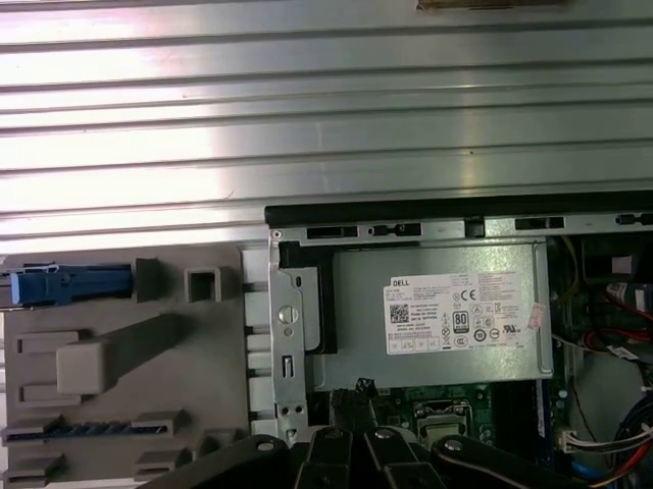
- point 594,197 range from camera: 213 mm
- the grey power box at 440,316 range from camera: 222 mm
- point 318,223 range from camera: 211 mm
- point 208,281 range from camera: 353 mm
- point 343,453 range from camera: 100 mm
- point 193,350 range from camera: 367 mm
